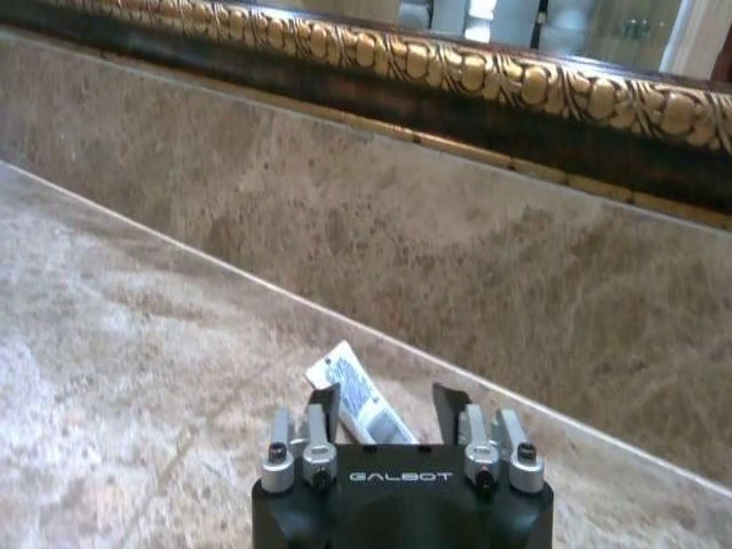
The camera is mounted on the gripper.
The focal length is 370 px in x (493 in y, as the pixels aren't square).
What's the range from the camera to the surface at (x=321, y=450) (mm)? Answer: 127 mm
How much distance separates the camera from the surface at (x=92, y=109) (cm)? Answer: 40.6 cm
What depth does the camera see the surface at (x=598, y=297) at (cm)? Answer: 25.1 cm
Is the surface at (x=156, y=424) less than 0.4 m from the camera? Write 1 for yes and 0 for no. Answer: 1
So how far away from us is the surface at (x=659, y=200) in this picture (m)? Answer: 0.230 m
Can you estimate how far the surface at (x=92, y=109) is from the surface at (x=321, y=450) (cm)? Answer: 44.1 cm
